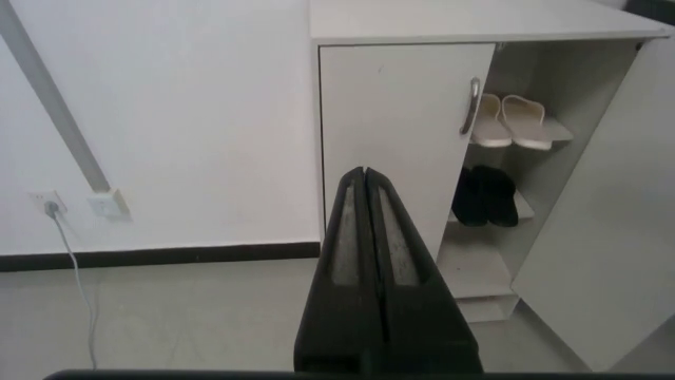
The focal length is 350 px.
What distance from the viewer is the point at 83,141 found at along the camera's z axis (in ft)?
2.502

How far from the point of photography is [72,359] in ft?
2.767

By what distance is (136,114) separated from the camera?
2.406 ft

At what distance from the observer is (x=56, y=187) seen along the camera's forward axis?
836 mm

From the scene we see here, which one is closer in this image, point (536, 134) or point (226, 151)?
point (536, 134)

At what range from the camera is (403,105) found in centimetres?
48.1

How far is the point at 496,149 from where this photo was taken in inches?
33.14

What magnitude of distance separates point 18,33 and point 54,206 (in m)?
0.439

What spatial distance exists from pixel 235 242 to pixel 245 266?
0.261 feet

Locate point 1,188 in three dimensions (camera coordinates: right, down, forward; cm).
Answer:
(-81.9, -1.5, 82.8)

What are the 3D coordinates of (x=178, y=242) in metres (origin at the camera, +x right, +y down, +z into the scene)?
(-0.457, 0.137, 0.988)

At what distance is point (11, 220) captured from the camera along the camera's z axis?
0.894 metres

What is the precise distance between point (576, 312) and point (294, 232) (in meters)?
0.691

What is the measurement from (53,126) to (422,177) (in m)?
0.783

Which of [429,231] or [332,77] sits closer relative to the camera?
[332,77]

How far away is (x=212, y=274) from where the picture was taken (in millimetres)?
1003

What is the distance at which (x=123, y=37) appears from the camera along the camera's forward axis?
63.8 cm

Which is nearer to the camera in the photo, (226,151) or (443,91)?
(443,91)

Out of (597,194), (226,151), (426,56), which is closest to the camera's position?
(426,56)

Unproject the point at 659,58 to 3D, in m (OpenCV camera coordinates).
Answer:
(0.436, -0.184, 0.458)

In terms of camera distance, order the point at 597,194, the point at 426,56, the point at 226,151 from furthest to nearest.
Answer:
the point at 226,151 > the point at 597,194 > the point at 426,56

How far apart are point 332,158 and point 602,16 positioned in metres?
0.445

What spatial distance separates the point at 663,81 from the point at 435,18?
320mm
